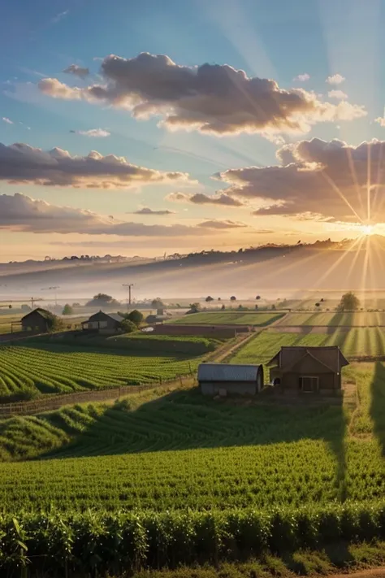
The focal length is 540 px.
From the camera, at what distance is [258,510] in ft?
55.0

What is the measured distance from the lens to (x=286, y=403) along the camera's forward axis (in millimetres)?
36625

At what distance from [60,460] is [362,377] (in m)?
27.3

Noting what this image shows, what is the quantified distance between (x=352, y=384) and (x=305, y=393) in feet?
16.3

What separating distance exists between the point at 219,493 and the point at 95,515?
567cm

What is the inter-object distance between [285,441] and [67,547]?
15.4 m

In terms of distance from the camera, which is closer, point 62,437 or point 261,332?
point 62,437

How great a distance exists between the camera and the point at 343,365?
39.7 meters

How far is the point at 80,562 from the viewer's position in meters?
13.9

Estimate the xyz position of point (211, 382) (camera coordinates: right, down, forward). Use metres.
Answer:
(1.38, 6.76, 39.38)

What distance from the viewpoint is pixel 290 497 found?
19.5 m

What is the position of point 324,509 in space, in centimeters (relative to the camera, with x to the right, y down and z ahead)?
(408, 681, 1681)

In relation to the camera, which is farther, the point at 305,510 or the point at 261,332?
the point at 261,332

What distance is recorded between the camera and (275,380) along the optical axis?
133 ft

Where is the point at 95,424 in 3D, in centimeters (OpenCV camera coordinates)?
(-567, 793, 3178)

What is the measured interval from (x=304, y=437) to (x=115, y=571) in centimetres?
1587

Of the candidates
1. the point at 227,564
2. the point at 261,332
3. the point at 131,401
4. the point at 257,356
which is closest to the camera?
the point at 227,564

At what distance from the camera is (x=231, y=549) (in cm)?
1522

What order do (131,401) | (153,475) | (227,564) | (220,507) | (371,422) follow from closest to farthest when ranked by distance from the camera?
(227,564), (220,507), (153,475), (371,422), (131,401)

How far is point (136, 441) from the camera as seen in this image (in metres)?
29.6

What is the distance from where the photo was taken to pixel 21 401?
4109 centimetres

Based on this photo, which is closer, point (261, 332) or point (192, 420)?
point (192, 420)

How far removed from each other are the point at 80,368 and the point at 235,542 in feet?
132
